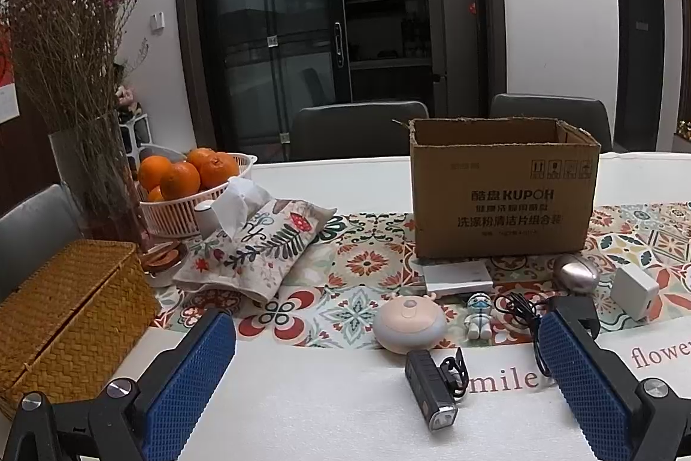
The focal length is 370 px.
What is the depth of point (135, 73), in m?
1.57
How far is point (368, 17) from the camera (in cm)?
266.7
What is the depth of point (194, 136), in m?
1.72
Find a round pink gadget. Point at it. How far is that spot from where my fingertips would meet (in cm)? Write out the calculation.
Where the fingertips would meet: pixel (386, 302), depth: about 13.1 cm
Round pink gadget: pixel (409, 325), depth: about 32.2 cm
Ahead = object depth - fingertip depth = 32.2 - 13.1 = 19.1 cm
Right of the fingertips: about 2.1 cm
Down from the fingertips: about 7.3 cm
Straight-line distance = sqrt(ahead^2 + right^2 + down^2) = sqrt(19.1^2 + 2.1^2 + 7.3^2) = 20.6 cm
